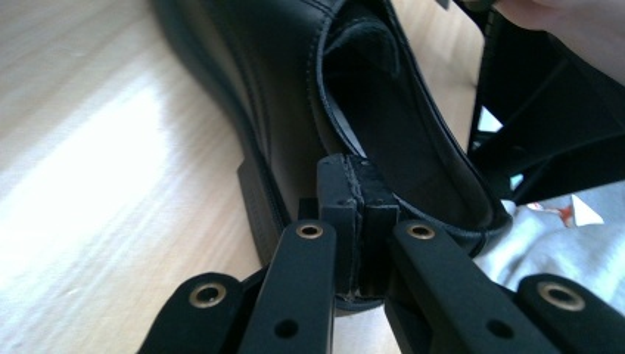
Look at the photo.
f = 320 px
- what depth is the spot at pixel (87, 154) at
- 0.144 metres
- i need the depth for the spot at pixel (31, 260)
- 0.121 metres
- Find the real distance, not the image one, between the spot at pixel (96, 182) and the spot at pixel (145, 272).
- 0.046 metres
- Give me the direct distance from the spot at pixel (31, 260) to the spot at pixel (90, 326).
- 0.034 metres
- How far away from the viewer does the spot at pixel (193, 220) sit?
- 0.156 metres
